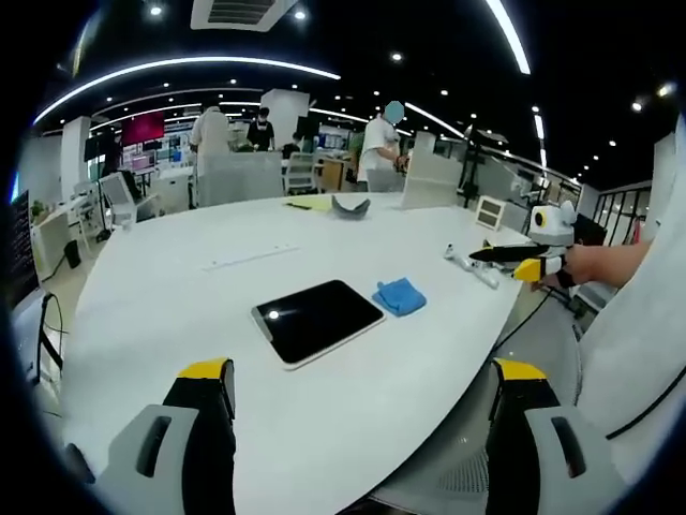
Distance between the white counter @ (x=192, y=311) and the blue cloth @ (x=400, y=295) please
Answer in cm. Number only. 45.8
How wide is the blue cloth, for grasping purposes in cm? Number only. 10.0
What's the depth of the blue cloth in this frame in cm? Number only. 51.2
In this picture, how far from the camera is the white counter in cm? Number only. 36.7
